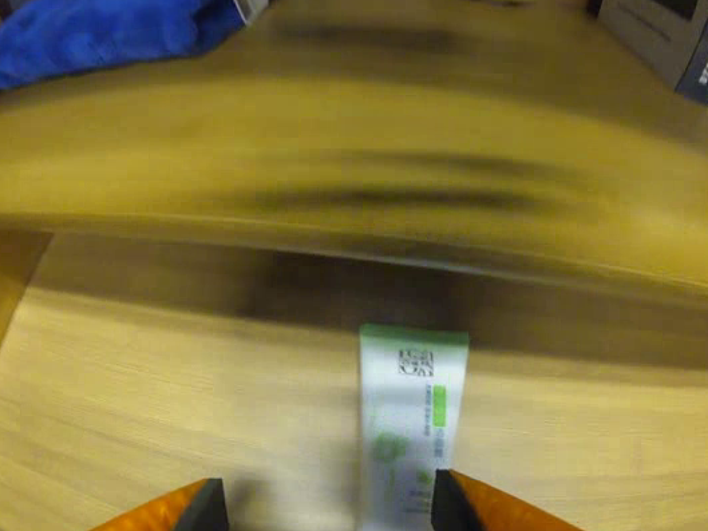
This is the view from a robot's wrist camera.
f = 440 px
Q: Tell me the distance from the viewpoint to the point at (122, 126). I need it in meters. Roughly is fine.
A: 0.18 m
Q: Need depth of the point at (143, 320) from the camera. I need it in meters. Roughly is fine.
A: 0.23 m
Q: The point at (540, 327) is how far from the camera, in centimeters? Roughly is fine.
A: 23 cm
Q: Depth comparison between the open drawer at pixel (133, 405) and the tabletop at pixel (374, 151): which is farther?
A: the open drawer
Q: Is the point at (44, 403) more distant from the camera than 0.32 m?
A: nope
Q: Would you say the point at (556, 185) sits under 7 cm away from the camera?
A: nope
